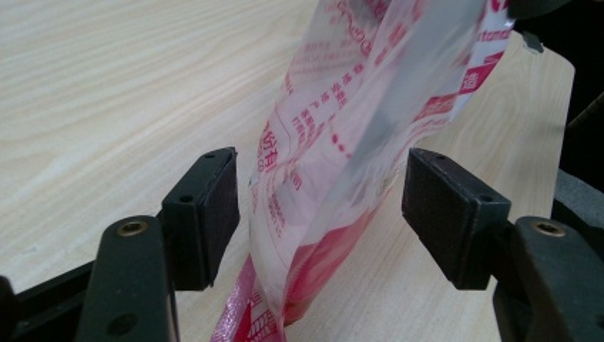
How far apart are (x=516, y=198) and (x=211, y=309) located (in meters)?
0.213

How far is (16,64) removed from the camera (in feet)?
0.597

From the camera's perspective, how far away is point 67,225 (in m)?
0.137

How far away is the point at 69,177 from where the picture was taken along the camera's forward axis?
5.89 inches

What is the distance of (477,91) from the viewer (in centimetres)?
29.3

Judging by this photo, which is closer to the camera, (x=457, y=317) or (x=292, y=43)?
(x=457, y=317)

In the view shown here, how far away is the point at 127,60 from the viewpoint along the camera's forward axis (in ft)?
0.677

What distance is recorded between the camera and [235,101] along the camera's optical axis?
20.8 centimetres

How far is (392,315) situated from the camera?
5.86 inches

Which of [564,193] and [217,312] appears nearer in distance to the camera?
[217,312]

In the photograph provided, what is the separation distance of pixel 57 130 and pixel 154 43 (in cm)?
9.6

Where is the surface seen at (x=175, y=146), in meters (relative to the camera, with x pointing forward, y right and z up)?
(0.175, -0.072, 0.014)

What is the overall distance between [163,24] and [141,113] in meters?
0.098

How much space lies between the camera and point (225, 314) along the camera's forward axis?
131 mm

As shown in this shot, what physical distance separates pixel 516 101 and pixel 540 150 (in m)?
0.065

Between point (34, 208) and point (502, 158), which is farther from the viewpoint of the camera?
point (502, 158)

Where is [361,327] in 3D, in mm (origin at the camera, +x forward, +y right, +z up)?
(142, 27, -72)

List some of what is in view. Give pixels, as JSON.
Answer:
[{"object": "bag", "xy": [335, 143]}]
